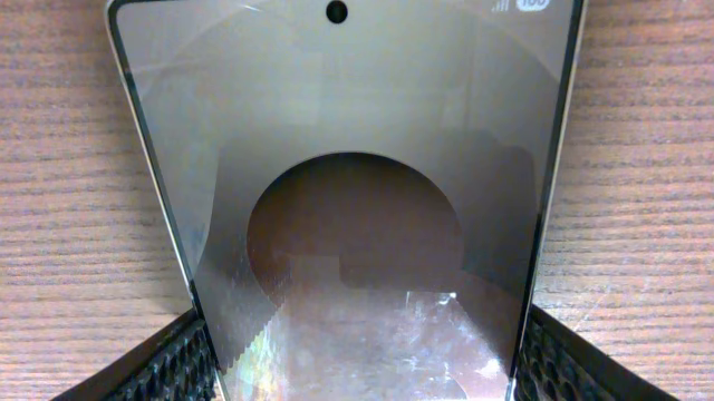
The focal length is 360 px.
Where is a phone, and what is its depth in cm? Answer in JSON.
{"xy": [350, 120], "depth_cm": 6.5}
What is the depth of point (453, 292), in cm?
7.9
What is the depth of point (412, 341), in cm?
8.5
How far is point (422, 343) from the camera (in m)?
0.085
